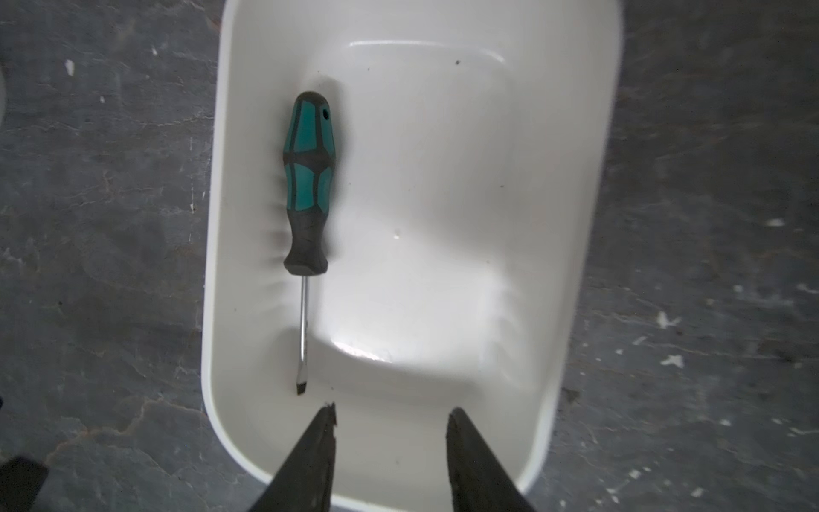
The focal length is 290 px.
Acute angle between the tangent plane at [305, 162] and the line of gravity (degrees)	77°
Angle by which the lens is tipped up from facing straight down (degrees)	8°
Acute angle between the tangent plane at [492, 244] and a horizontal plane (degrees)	6°
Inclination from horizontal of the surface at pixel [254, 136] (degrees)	83°
